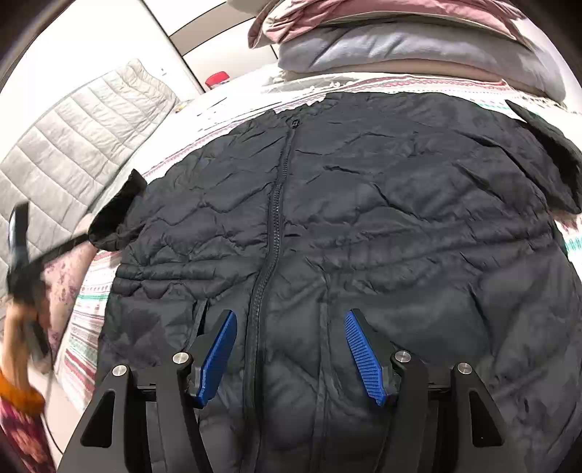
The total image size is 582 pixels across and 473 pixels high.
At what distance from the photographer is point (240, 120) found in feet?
1.568

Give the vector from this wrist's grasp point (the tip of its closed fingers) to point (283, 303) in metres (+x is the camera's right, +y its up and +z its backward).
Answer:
(-0.008, -0.001, -0.030)

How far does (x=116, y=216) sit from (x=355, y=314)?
51.0 centimetres

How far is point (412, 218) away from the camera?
0.550ft

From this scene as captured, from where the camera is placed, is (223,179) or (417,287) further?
(223,179)

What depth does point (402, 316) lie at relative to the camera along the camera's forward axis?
133 millimetres

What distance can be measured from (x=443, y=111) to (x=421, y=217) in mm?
185

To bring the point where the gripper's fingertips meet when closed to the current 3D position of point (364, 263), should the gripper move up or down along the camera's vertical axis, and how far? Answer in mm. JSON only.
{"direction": "up", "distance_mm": 28}

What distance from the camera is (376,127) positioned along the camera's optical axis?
23.1 cm

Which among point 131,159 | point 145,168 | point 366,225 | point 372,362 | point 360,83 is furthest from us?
point 131,159

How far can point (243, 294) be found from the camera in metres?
0.180

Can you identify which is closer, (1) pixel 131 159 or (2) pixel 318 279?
(2) pixel 318 279

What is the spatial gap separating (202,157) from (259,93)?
0.399 metres

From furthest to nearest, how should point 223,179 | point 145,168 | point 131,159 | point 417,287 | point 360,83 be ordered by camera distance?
point 131,159 > point 145,168 > point 360,83 > point 223,179 > point 417,287

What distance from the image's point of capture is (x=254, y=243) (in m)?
0.211

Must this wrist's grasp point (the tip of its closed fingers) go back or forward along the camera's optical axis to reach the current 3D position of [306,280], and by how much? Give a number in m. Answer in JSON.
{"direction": "forward", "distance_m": 0.037}

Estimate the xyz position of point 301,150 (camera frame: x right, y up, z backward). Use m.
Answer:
(0.010, 0.127, -0.259)

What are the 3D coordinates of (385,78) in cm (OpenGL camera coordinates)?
(21.2, 40.1, -37.2)

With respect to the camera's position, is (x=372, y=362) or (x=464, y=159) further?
(x=464, y=159)

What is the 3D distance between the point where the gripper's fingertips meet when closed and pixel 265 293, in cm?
4.7

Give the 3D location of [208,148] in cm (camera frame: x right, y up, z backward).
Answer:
(-15.4, 19.0, -36.1)

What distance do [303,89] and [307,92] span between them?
4.0 cm

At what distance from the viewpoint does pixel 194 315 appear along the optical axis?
7.47 inches

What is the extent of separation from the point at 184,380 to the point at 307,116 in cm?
37.4

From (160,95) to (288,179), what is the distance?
4.647ft

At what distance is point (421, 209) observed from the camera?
16.7 centimetres

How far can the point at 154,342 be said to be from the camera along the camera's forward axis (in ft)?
0.603
